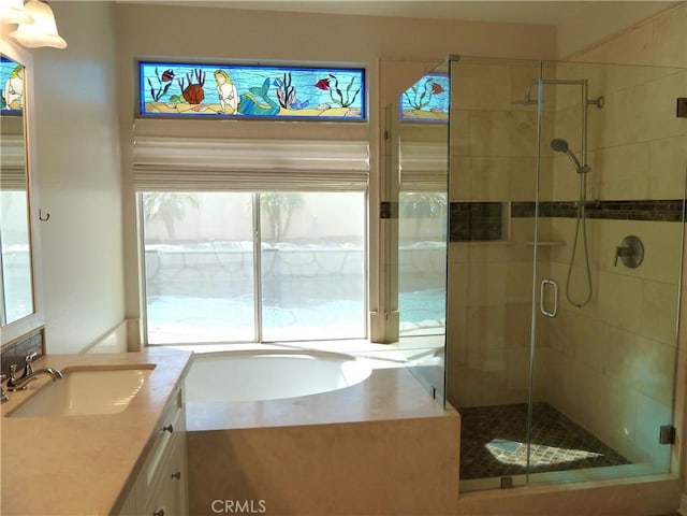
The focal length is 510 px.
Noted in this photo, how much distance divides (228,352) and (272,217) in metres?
0.93

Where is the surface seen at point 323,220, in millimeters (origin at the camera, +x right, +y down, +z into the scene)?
(-136, -254, 3531)

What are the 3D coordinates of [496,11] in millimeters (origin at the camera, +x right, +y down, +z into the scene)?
(969, -1560, 3256)

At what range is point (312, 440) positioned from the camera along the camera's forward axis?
7.20 ft

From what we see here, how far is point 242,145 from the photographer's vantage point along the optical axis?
3.32 meters

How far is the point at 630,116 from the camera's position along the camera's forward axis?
275 centimetres

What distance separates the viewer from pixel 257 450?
2178 millimetres

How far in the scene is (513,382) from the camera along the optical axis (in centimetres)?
306

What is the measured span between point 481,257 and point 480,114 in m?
0.84

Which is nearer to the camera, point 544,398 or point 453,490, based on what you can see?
point 453,490

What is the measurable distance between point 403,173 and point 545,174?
83 cm

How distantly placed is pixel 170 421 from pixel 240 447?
519mm

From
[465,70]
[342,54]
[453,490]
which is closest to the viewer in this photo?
[453,490]

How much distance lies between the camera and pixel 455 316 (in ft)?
9.70

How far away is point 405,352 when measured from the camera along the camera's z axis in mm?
3174

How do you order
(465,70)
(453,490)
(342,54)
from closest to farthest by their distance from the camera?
1. (453,490)
2. (465,70)
3. (342,54)

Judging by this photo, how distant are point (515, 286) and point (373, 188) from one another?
1.11 metres

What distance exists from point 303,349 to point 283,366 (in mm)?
160

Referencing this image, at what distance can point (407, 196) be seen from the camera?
3.05m

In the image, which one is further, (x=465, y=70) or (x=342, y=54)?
(x=342, y=54)

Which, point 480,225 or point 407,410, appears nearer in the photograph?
point 407,410

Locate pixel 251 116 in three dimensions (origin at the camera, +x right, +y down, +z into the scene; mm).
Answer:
(-600, -923, 3363)

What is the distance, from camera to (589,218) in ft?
9.75
